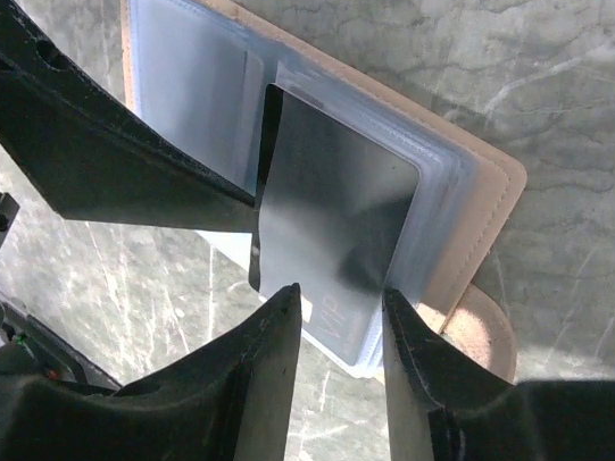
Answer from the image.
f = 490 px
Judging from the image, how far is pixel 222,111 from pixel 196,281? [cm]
about 11.2 cm
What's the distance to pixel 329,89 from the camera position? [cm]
about 13.6 cm
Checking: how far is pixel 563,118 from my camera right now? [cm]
about 10.4 cm
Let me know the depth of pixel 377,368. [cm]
about 17.1 cm
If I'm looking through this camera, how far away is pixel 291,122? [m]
about 0.143 m
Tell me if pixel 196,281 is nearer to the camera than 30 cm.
yes
